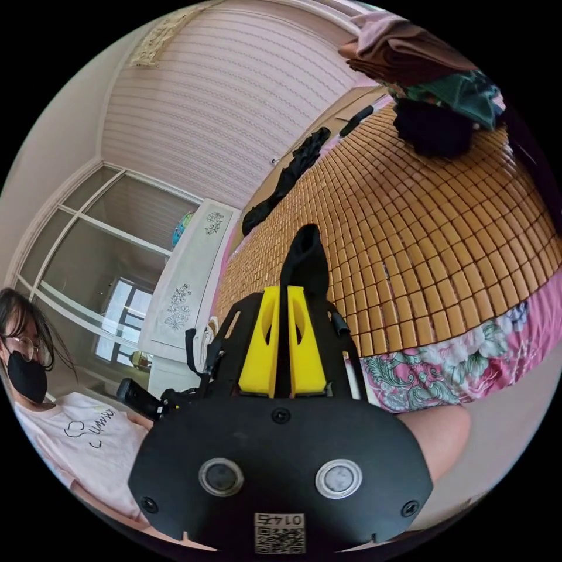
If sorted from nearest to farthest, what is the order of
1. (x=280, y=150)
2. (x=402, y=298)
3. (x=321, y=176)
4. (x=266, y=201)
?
(x=402, y=298) → (x=321, y=176) → (x=266, y=201) → (x=280, y=150)

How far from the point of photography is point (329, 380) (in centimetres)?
6.0

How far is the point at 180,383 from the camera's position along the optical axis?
1040 mm

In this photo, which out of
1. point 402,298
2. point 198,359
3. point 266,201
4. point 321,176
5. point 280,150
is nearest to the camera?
point 402,298

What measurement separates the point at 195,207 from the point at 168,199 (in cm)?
42.6

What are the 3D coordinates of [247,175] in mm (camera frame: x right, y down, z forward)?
(-385, -1218, 1521)

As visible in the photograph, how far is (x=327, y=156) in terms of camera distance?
0.557m

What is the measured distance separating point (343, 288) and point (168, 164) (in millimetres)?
2277

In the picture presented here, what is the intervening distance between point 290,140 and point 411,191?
1562 mm

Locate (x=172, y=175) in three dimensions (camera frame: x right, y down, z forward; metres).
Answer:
(-1.340, -1.351, 1.448)

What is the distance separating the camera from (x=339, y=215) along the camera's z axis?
15.36 inches

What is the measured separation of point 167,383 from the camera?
989mm

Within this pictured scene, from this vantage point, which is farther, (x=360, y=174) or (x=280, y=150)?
(x=280, y=150)

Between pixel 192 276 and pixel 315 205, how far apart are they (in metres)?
1.225

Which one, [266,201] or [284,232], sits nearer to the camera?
[284,232]

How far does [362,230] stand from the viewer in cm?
30.8

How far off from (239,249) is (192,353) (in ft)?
2.637

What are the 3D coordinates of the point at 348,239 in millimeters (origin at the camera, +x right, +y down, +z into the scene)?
(145, -105, 335)

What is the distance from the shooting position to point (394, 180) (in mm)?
263

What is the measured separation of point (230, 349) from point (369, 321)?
0.780 feet

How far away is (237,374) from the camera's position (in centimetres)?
6.1

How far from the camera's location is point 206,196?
68.27 inches

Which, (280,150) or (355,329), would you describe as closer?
(355,329)
